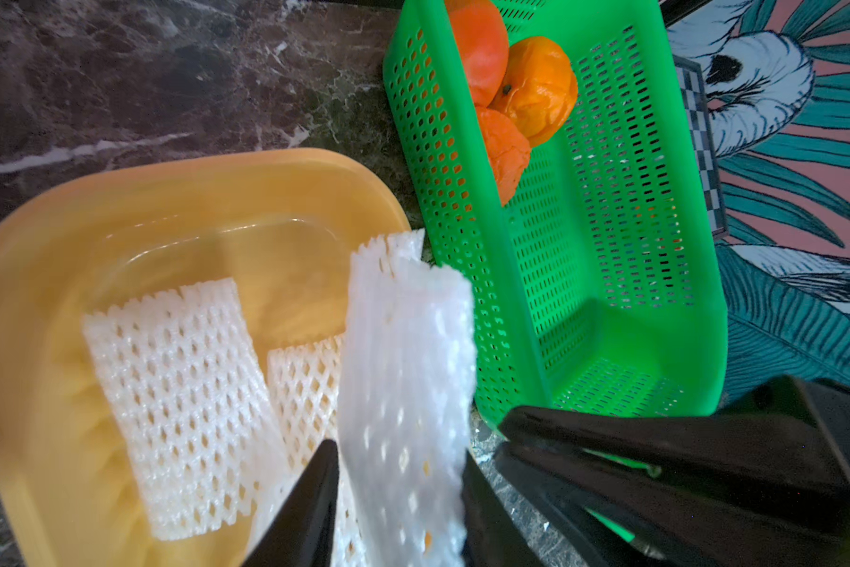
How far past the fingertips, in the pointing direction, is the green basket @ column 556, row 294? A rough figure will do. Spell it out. eight inches
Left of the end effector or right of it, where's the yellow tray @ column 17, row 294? left
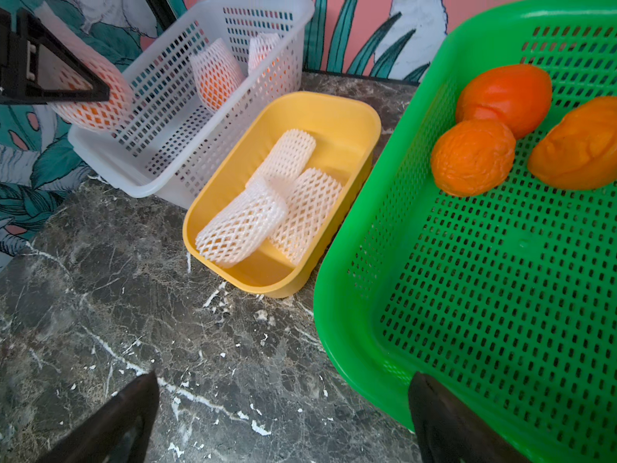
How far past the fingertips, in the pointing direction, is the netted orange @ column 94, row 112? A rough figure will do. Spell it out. nine inches
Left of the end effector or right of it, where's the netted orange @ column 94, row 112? left
